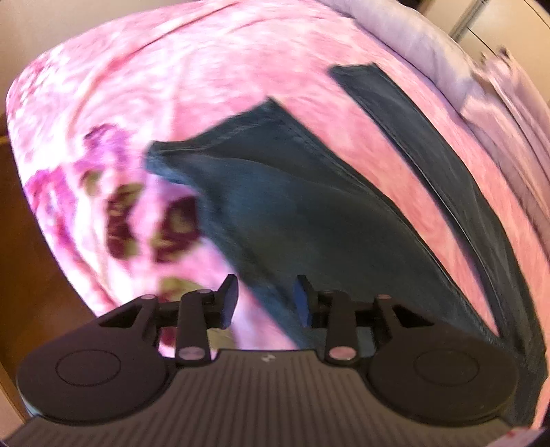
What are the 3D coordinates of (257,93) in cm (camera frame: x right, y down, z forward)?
(-1.3, -14.8, 28.2)

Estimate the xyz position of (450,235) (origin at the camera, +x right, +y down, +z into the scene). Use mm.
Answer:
(264, 26, 305)

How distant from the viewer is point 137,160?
0.195 metres

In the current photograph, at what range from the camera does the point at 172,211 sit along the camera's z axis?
0.617 ft

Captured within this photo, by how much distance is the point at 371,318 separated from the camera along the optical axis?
0.088 metres

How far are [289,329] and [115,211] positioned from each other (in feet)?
0.526

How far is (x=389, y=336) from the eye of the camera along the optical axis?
0.066 m

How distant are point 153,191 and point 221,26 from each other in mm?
325

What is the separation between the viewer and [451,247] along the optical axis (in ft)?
0.969

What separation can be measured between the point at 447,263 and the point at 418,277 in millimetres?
81

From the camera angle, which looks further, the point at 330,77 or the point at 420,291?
the point at 330,77

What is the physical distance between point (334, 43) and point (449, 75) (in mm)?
343

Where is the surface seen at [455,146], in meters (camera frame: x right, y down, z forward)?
(0.414, -0.157, 0.439)

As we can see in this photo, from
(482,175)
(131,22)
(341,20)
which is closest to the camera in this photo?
(131,22)

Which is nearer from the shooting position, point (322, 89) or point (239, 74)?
point (239, 74)

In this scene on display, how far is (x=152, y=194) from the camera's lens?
188 millimetres

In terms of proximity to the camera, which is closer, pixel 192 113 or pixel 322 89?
pixel 192 113

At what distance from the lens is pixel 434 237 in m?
0.287

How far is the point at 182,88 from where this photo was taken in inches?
9.67

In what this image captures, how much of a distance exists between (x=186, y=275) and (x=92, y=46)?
0.348 meters

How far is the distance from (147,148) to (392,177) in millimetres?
286

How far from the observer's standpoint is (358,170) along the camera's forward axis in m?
0.281

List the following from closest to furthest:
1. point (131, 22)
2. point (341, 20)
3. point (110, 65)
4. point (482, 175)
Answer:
point (110, 65) → point (131, 22) → point (482, 175) → point (341, 20)
